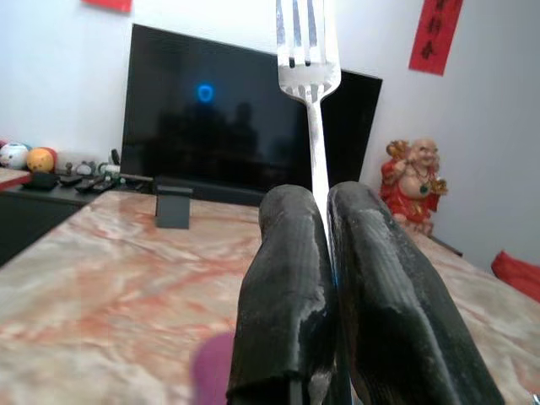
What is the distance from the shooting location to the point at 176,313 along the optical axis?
1.302ft

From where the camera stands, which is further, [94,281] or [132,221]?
[132,221]

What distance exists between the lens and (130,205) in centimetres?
77.8

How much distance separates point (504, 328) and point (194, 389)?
0.454 metres

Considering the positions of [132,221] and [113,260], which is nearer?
[113,260]

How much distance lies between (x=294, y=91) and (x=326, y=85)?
12 millimetres

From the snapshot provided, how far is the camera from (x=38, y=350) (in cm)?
30.7

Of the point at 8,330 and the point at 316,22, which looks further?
the point at 8,330

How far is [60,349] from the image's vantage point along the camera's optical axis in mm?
312

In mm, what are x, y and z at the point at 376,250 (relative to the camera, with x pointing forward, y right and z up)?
(64, 19, -9)

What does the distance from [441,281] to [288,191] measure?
4.3 cm

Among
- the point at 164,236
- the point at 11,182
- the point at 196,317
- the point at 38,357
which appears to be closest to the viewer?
the point at 38,357

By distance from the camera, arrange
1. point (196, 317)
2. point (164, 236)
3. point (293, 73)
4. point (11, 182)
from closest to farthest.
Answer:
point (293, 73), point (196, 317), point (164, 236), point (11, 182)

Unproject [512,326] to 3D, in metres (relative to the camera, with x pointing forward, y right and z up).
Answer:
(0.509, 0.359, -0.184)

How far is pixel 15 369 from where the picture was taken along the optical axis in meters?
0.283

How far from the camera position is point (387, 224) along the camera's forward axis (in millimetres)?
71

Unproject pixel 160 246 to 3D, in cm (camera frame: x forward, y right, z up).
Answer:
(57.7, -19.2, -7.5)

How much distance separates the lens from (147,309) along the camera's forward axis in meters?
0.395

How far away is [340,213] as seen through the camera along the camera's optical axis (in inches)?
3.12

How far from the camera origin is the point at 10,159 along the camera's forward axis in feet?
4.667

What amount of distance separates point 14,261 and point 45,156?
3.981 ft

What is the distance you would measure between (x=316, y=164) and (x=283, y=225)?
0.041 metres

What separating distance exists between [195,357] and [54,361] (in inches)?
4.83
